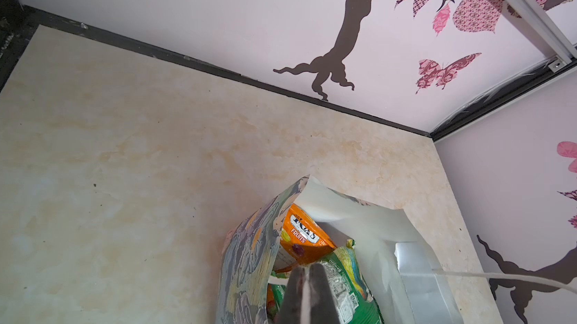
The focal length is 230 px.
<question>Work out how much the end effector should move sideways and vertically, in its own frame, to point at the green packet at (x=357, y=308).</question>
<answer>52 millimeters to the right / 141 millimeters down</answer>
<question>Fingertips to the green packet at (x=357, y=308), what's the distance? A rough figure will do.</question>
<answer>167 millimeters</answer>
